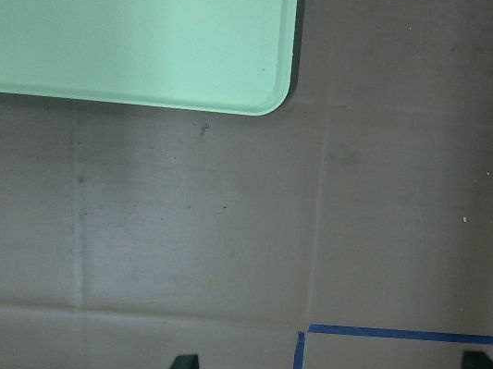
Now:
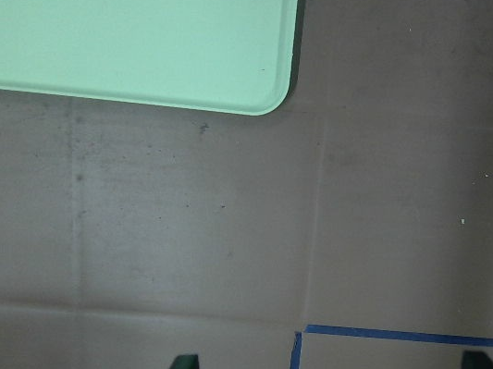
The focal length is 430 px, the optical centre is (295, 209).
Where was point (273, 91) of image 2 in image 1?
[273, 91]
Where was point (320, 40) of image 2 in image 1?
[320, 39]
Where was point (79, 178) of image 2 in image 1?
[80, 181]
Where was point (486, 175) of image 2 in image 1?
[488, 173]
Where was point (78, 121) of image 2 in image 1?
[78, 123]
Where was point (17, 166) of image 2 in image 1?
[18, 168]
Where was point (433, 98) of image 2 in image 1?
[433, 96]
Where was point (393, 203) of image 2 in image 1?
[395, 202]
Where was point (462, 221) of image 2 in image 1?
[463, 219]
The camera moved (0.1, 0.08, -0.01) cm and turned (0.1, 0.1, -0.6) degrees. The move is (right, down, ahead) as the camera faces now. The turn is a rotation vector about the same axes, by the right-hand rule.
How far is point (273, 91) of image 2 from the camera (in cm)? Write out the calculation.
Match in image 1: (273, 91)
Lens distortion: small
Without the rotation = (273, 91) rotated by (-0.1, -0.1, 0.6) degrees = (273, 92)
Shift in y = 92 - 91 = 1 px, too small to triangulate
Estimated depth ~ 42.1 cm
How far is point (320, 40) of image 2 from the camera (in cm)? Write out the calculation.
Match in image 1: (320, 39)
Lens distortion: small
Without the rotation = (320, 39) rotated by (-0.1, -0.1, 0.6) degrees = (321, 40)
Shift in x = 321 - 320 = 1 px, too small to triangulate
Estimated depth ~ 41.4 cm
